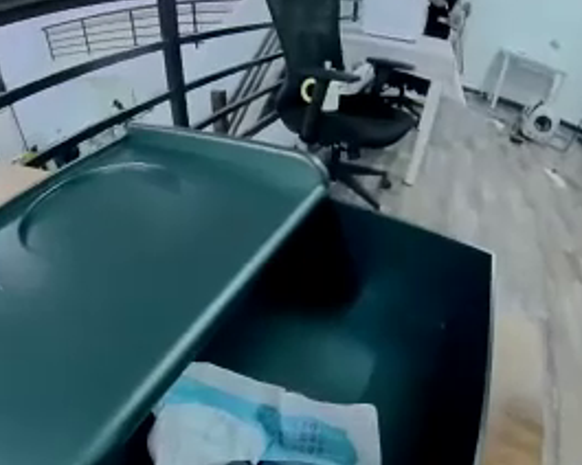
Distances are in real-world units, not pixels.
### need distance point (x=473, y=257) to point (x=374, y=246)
0.048 m

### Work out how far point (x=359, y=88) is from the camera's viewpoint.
1.835 m

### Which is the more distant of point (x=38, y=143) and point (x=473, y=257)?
point (x=38, y=143)

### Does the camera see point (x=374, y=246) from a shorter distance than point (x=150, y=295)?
nope

